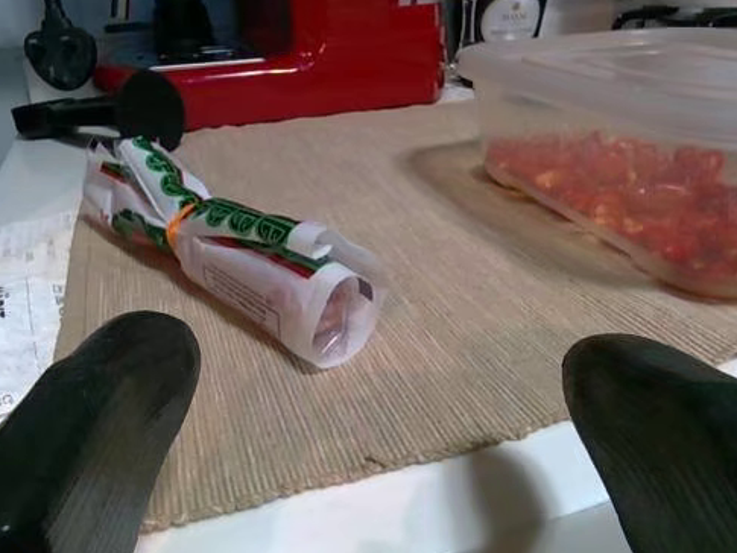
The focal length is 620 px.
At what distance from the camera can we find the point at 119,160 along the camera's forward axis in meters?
0.231

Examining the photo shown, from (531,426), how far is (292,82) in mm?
351

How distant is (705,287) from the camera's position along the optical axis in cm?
19.6

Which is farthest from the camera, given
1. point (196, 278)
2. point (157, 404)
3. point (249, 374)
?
point (196, 278)

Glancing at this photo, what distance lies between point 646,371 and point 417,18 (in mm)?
427

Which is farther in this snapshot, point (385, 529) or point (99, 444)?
point (385, 529)

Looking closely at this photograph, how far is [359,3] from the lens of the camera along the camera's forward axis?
0.440 metres

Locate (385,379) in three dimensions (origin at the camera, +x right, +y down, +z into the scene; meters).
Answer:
(0.004, 0.027, 0.163)

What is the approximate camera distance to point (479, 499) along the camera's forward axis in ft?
0.421

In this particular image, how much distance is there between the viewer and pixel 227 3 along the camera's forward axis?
23.20 inches

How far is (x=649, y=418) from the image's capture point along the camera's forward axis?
0.080 meters

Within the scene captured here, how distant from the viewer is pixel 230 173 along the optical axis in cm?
33.4

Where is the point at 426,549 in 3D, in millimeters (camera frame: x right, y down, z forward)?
(11, 53, 120)

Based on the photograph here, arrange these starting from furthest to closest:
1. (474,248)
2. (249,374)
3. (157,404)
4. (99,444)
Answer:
(474,248) → (249,374) → (157,404) → (99,444)

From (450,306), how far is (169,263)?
0.104m

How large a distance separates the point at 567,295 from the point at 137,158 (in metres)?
0.157

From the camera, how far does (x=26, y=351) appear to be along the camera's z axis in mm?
174

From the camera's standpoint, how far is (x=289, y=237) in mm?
161

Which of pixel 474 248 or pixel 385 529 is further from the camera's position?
pixel 474 248

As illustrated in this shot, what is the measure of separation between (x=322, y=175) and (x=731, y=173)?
0.643 feet

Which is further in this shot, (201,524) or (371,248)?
(371,248)

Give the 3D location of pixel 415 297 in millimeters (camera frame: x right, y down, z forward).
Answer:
(15, 7, 201)

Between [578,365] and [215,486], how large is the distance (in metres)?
0.077
